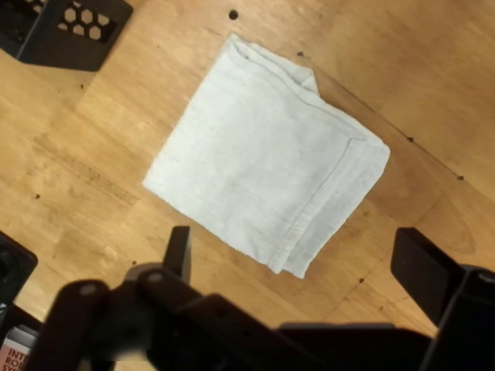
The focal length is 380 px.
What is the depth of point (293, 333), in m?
0.092
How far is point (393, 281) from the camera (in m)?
0.433
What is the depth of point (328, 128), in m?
0.384
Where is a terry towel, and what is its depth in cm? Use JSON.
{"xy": [269, 164], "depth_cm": 40.2}
